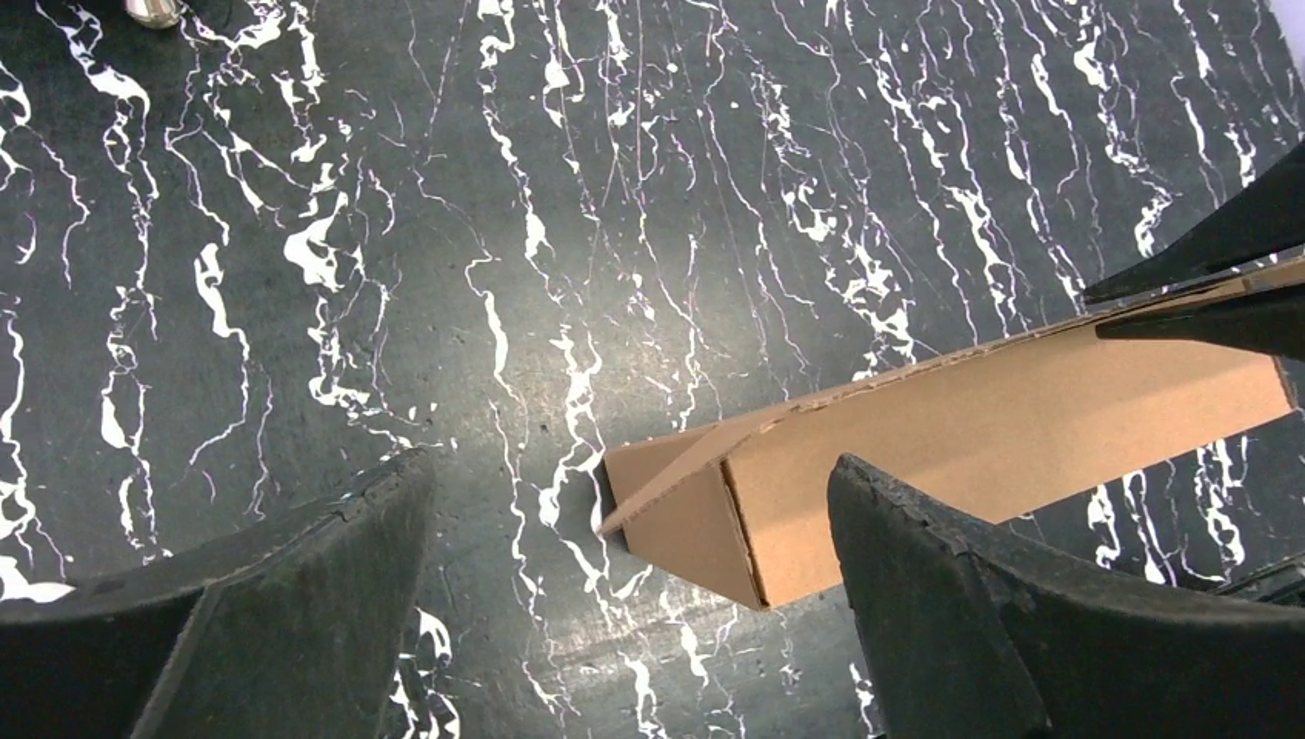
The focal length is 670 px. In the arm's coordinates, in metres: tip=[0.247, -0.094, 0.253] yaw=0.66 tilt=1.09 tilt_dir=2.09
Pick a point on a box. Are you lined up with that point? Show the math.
Box: pixel (1013, 422)
Spot straight below the gripper: (528, 487)
Offset right in the image: about 0.159 m
Offset up in the image: about 0.019 m
Image right, in the arm's axes = (cos(yaw), sin(yaw)) = (cos(0.66), sin(0.66)) = (0.790, 0.613)
Image up, in the arm's axes = (-sin(yaw), cos(yaw)) = (-0.613, 0.790)
Move = offset right * image right + offset up * image up = 0.159 * (0.790, 0.613) + 0.019 * (-0.613, 0.790) = (0.114, 0.112) m
New position = tip + move = (0.247, -0.094) + (0.114, 0.112) = (0.361, 0.018) m
Distance to move = sqrt(0.114^2 + 0.112^2) = 0.160 m
Lined up (within 0.02 m)? 0.160 >= 0.02, so no
